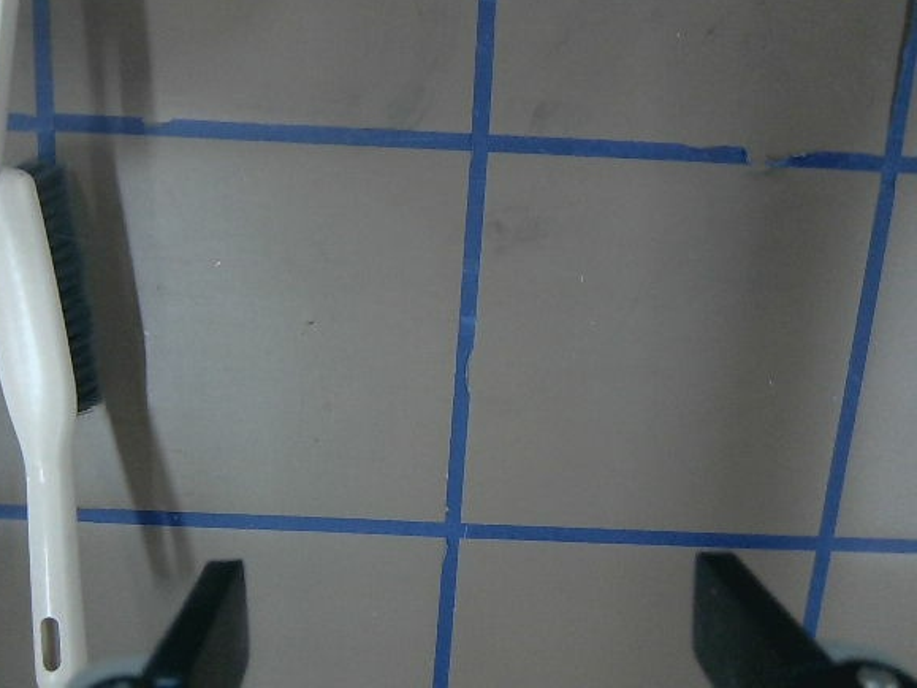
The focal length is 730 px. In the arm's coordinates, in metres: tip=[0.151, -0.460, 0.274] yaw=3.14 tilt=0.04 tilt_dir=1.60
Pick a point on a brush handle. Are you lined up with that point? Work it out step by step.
Brush handle: at (7, 232)
Spot straight below the gripper: (434, 341)
Error right in the image ≈ -0.216 m
Error up in the image ≈ 0.072 m
Image right, in the arm's axes = (cos(yaw), sin(yaw)) = (cos(3.14), sin(3.14)) = (-1.000, 0.002)
Image up, in the arm's axes = (-sin(yaw), cos(yaw)) = (-0.002, -1.000)
Move = error right × image right + error up × image up = -0.216 × (-1.000, 0.002) + 0.072 × (-0.002, -1.000) = (0.216, -0.072) m
New position = tip + move = (0.151, -0.460) + (0.216, -0.072) = (0.367, -0.532) m
Distance to move = √(0.216² + (-0.072)²) = 0.228 m
Lined up (within 0.02 m)? 0.228 ≥ 0.02, so no
